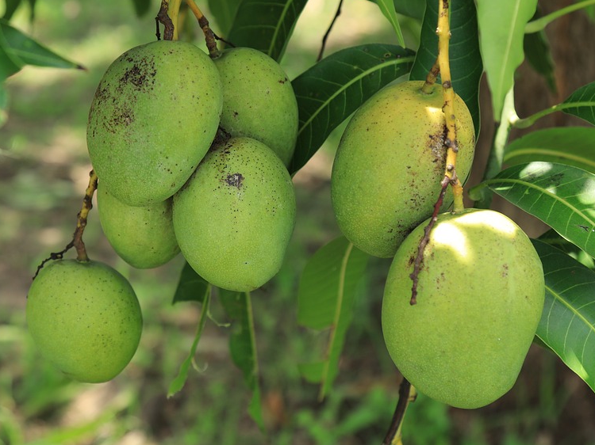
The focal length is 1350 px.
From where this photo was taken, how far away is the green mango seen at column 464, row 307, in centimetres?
Its depth is about 65.3 centimetres.

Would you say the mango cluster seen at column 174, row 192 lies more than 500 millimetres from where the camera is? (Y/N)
Y.

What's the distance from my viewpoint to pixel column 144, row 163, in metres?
Pixel column 144, row 163 sits about 0.683 metres away.

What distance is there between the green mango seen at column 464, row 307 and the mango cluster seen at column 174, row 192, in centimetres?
Estimated: 16.5 centimetres.

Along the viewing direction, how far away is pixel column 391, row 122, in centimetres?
70.4 centimetres or so.

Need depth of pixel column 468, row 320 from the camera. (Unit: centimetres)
I'd say 65.3 centimetres.

